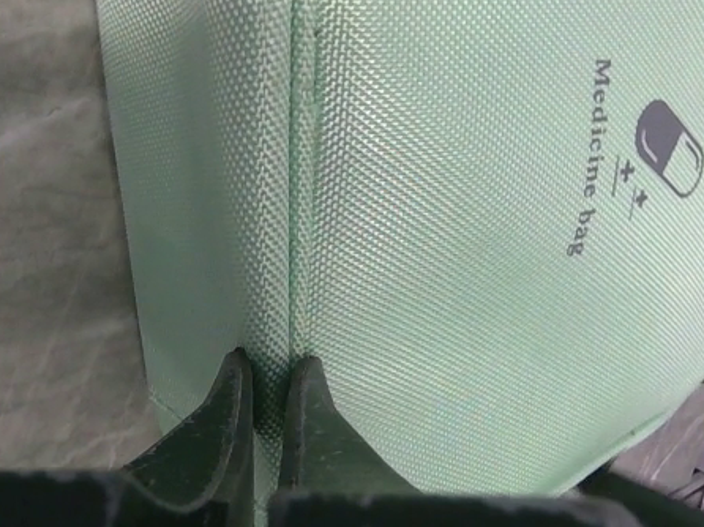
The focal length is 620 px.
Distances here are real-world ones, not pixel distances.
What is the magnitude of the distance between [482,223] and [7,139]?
12.7 cm

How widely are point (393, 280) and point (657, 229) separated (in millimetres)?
109

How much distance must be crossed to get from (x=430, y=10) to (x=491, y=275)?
0.227 ft

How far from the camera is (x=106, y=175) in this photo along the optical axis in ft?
0.59

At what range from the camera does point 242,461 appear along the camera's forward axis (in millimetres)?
82

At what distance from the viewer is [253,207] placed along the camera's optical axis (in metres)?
0.12

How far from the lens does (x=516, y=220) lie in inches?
6.59

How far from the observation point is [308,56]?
11.9 cm

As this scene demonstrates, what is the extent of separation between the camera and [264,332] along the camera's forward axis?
0.431ft

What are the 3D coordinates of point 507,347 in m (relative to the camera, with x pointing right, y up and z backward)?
(0.044, -0.025, -0.181)

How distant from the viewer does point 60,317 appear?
0.598 feet

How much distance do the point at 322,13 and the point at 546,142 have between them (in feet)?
0.25

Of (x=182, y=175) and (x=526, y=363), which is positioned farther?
(x=526, y=363)

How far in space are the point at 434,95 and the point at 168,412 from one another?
0.432 feet

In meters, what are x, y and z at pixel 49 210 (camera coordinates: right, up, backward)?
(-0.087, 0.015, -0.172)

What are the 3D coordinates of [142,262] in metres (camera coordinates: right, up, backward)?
(-0.062, 0.000, -0.179)

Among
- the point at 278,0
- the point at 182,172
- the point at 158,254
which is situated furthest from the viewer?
the point at 158,254

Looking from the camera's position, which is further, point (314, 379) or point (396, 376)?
point (396, 376)

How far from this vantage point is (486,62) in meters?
0.15

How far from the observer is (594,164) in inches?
7.09

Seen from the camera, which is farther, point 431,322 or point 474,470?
point 474,470

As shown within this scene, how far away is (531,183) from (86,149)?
4.89 inches

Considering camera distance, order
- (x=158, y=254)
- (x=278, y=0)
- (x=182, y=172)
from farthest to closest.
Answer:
(x=158, y=254) > (x=182, y=172) > (x=278, y=0)
